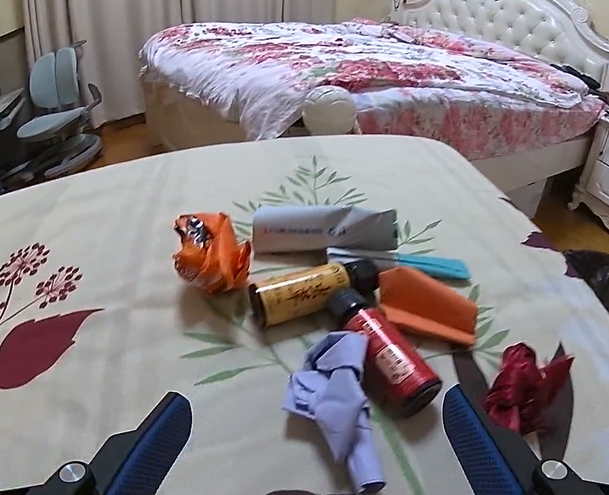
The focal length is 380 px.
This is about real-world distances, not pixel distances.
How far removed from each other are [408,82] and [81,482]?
881mm

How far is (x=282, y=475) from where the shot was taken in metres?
0.13

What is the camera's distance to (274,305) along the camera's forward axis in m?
0.18

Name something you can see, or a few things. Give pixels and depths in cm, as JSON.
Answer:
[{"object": "tabletop", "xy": [88, 404], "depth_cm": 15.3}]

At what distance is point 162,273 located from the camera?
23.2cm

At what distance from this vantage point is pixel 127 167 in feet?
1.24

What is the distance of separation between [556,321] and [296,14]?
3286mm

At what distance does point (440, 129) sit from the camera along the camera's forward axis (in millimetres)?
824

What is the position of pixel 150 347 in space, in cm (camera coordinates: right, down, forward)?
(-8.3, 5.1, 18.4)

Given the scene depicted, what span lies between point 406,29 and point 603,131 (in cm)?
120.3

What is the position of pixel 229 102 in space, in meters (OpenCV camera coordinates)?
(-0.157, -0.309, 0.742)

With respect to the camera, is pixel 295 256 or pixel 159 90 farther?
pixel 159 90

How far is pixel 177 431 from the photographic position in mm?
98

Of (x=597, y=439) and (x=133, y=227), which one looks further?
(x=133, y=227)

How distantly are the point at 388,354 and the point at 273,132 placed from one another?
0.58 meters

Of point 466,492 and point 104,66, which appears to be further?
point 104,66

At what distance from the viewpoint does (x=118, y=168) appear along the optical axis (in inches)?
14.93

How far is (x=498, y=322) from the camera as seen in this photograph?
0.658 feet
